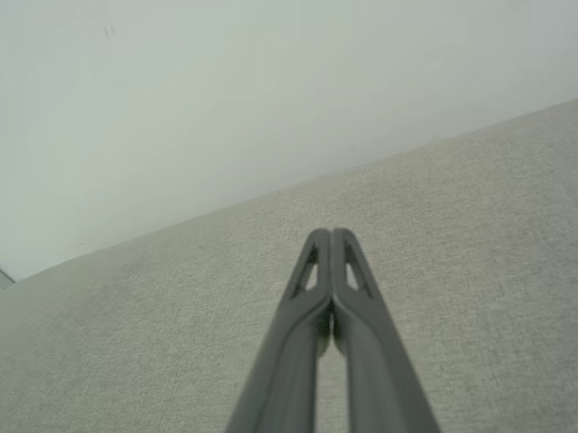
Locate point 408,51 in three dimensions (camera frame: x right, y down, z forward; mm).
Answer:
(168, -233, 533)

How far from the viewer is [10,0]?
0.607 meters

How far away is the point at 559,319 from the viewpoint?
18.5 cm

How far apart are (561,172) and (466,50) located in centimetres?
31.7

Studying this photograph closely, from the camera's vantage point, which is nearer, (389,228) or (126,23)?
(389,228)

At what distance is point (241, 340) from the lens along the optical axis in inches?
11.01

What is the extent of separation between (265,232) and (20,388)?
0.850 ft

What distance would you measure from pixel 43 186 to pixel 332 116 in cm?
60.1

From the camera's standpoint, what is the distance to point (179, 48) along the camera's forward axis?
59.7cm

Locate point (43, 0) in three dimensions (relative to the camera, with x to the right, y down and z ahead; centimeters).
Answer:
(-36.4, -32.1, 59.7)

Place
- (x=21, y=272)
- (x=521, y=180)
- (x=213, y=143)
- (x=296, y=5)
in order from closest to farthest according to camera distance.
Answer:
(x=521, y=180) < (x=296, y=5) < (x=213, y=143) < (x=21, y=272)

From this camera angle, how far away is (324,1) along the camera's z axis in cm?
52.2

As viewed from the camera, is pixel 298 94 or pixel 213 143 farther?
pixel 213 143

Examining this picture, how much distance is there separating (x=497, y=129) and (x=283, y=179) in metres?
0.377

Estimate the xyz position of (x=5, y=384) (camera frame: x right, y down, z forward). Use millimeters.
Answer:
(-268, 159, 381)

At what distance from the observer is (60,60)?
647 mm

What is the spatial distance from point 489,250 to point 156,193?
649 mm

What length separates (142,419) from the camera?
26.3 cm

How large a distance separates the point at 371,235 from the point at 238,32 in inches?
15.89

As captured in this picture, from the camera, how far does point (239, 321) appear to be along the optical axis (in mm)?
298

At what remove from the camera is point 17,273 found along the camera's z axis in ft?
3.335

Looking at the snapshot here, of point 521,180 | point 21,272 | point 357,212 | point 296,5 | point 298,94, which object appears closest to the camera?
point 521,180

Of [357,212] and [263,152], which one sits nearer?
[357,212]
